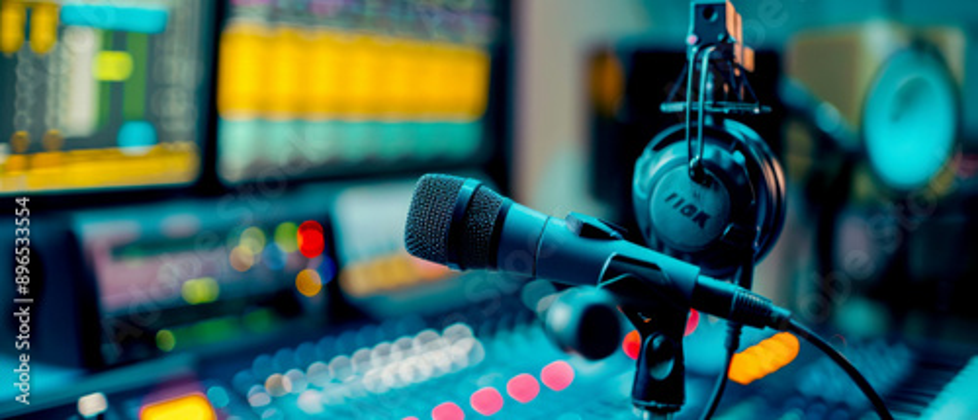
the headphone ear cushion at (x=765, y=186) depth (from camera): 26.8 in.
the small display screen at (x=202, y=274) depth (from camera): 41.5 in.
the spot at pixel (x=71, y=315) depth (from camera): 37.4 in.
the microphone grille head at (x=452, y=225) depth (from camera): 25.0 in.
